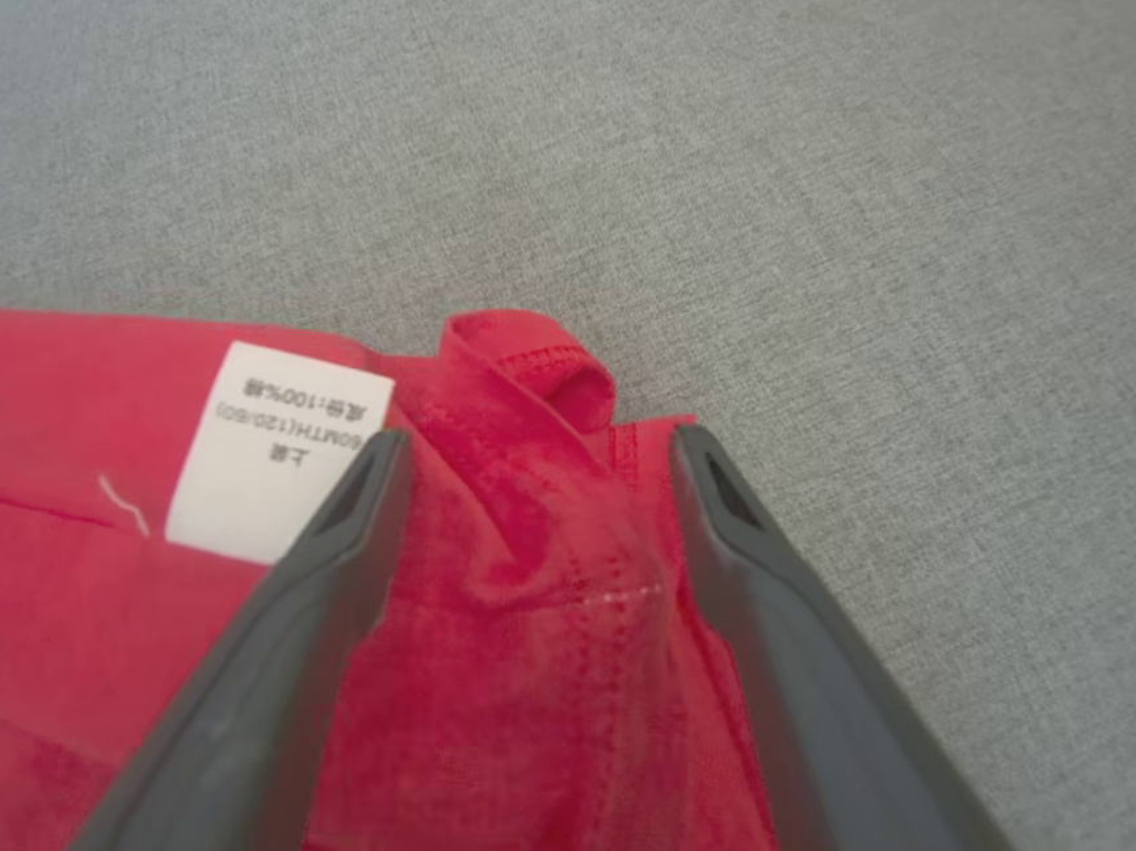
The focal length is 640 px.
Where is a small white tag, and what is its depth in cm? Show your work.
Position in the image: (295, 409)
Endpoints: (245, 558), (311, 359)
Apparent span = √((311 - 245)² + (558 - 359)²) = 210 px
True span ≈ 3.1 cm
Depth = focal length · true span / apparent span = 640 · 3.1 / 210 = 9.4 cm
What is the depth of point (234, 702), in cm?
6.2
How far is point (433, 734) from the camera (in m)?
0.091
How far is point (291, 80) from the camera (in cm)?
19.7
